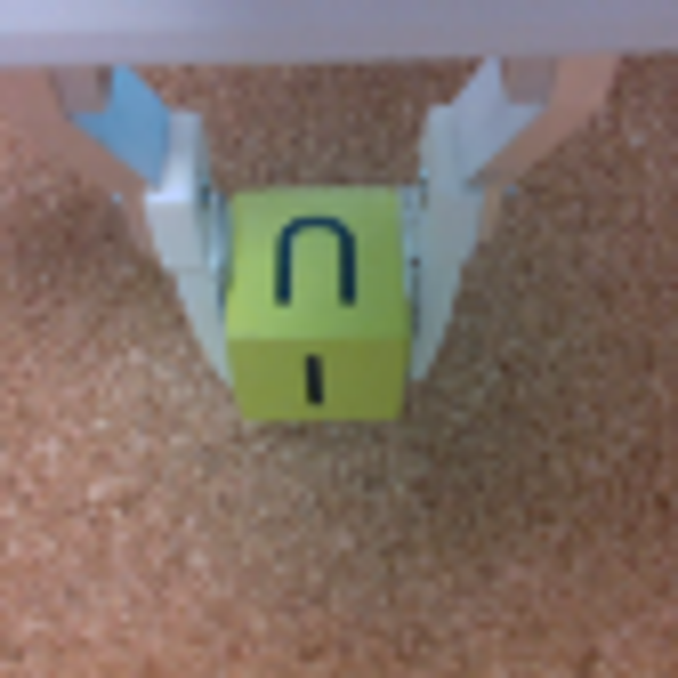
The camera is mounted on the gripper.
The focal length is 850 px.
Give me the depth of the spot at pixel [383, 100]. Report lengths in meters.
0.276 m
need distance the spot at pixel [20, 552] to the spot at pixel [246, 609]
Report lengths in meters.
0.057 m
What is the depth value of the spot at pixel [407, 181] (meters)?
0.258 m
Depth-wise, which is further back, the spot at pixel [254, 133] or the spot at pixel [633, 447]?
the spot at pixel [254, 133]
